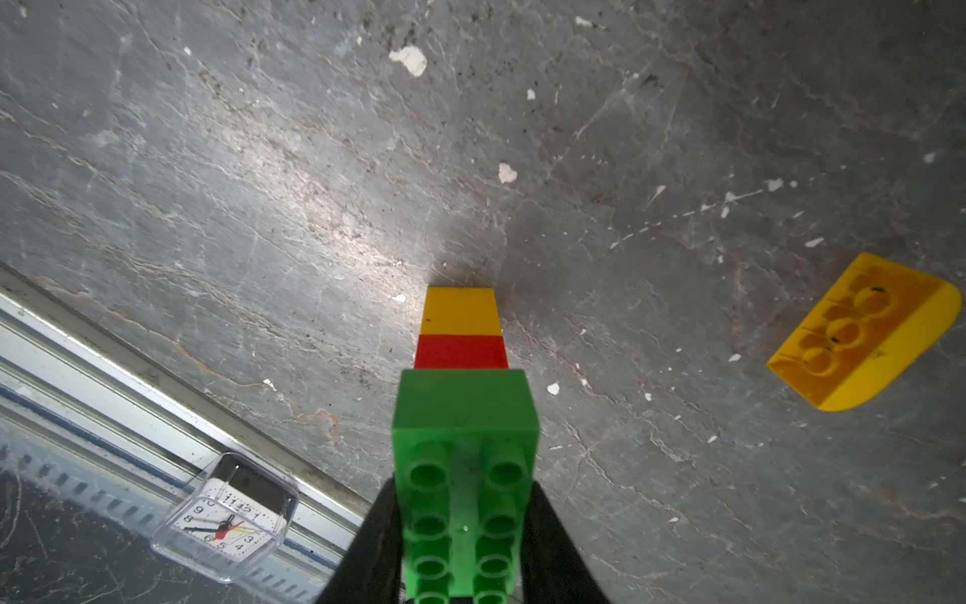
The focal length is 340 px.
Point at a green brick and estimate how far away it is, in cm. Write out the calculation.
Pixel: (464, 422)
Opposite edges: (396, 486), (531, 486)
Apparent span = 531 - 396 = 135 px
True span ≈ 3.1 cm
Depth = focal length * true span / apparent span = 340 * 3.1 / 135 = 7.8 cm
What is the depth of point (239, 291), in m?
0.16
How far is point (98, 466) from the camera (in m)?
0.21
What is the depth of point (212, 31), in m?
0.12
